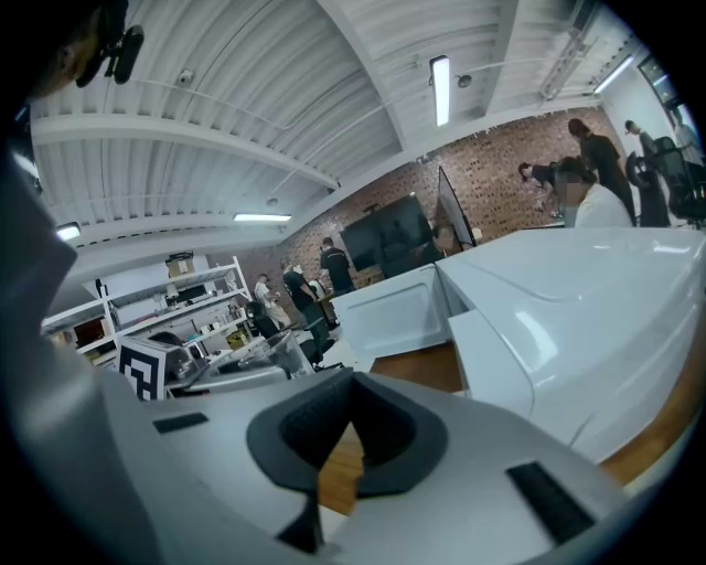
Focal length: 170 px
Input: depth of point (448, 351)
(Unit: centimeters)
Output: The camera is 42.9 cm from point (448, 351).
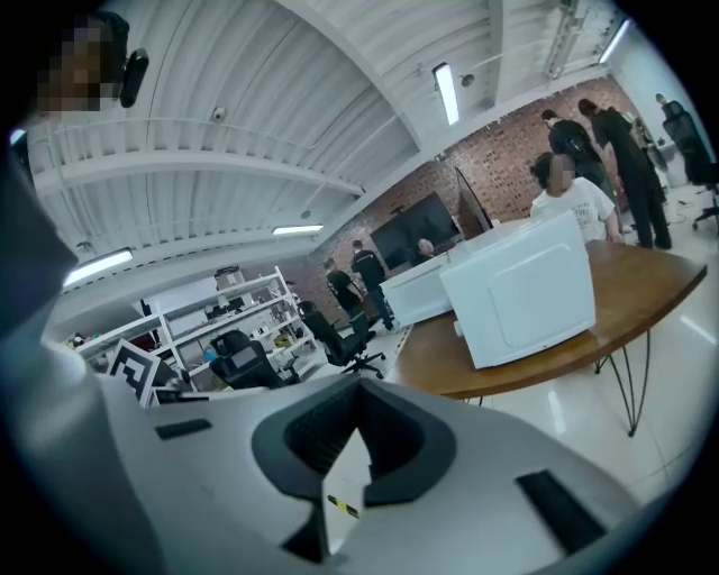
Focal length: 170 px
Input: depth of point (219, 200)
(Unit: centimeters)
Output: The camera is 183.8 cm from point (219, 200).
